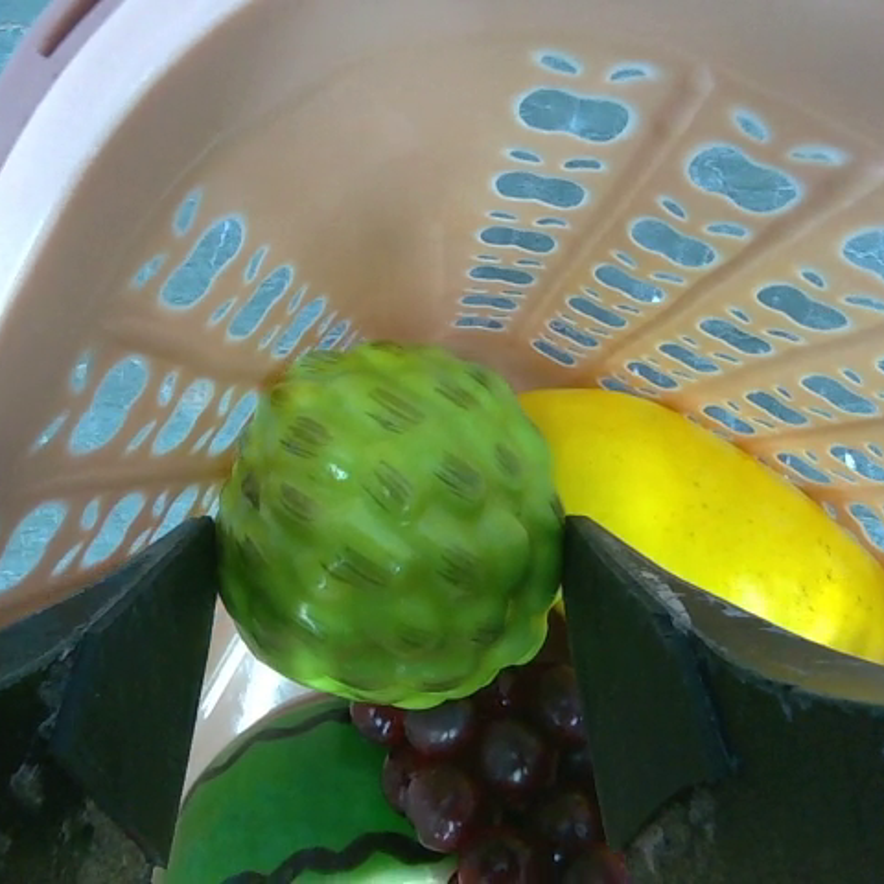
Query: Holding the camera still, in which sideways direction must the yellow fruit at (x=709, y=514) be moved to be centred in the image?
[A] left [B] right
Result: A
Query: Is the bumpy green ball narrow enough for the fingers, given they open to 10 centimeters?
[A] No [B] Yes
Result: B
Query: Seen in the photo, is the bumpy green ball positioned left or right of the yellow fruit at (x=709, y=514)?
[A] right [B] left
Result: B
